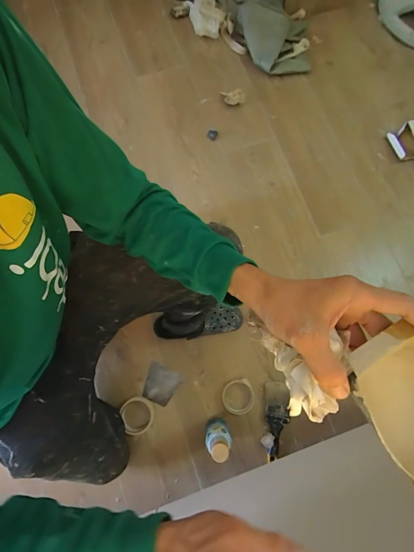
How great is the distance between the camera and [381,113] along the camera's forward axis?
0.939m

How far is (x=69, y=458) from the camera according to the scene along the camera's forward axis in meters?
0.555

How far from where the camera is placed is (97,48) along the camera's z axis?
108.9 cm

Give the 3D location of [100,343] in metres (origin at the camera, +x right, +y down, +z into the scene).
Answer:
(-0.191, 0.122, 0.490)

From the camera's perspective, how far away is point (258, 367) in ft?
2.637

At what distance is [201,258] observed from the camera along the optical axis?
0.959 ft

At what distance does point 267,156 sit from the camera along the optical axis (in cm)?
91.2

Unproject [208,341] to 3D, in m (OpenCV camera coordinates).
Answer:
(0.005, 0.196, 0.813)

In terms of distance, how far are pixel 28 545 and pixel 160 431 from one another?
559mm

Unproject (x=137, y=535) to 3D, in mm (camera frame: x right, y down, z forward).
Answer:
(-65, 245, 257)

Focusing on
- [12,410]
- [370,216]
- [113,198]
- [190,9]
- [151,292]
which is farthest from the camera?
[190,9]

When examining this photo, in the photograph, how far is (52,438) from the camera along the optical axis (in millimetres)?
525

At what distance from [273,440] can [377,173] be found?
91.1cm

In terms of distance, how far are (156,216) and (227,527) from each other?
0.317m

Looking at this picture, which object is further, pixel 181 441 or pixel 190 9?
pixel 190 9

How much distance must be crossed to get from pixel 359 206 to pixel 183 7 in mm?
982

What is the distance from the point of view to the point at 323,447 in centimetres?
59.8

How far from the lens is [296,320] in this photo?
0.221 metres

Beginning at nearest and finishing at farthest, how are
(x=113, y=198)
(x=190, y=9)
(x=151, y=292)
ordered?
(x=113, y=198) → (x=151, y=292) → (x=190, y=9)

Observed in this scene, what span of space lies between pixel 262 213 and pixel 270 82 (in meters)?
0.504

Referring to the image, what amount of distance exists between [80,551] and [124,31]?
1.461 m

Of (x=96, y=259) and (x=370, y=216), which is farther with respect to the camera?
(x=370, y=216)
